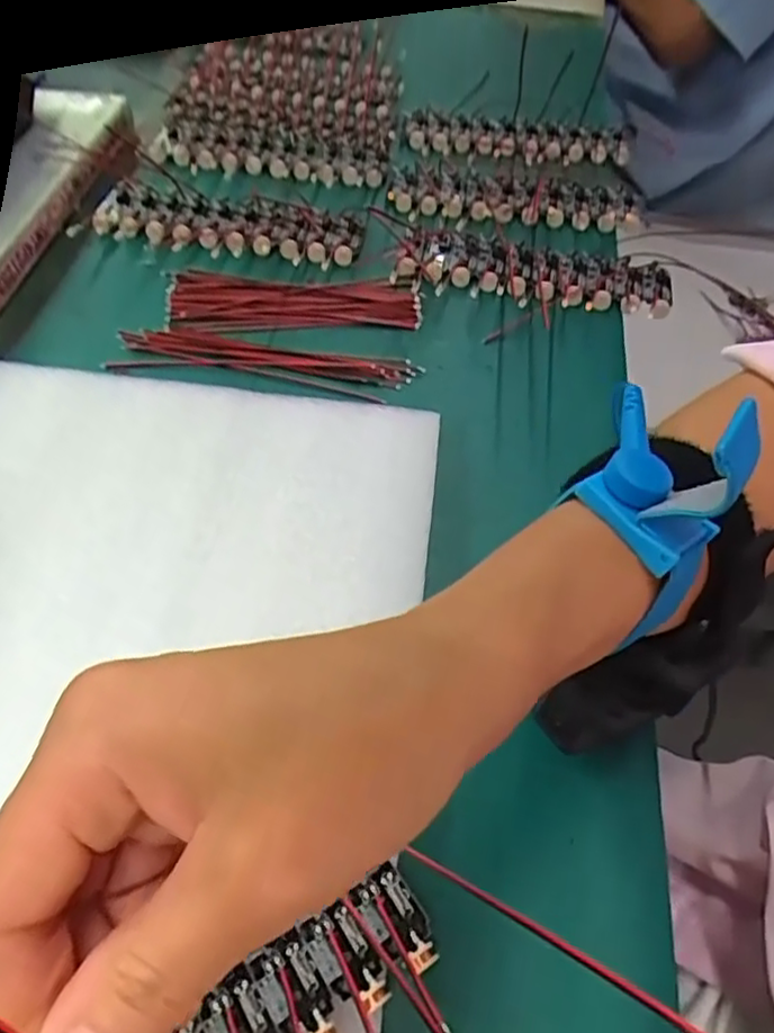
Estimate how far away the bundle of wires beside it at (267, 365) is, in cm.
36.1
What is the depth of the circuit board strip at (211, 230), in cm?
42.4
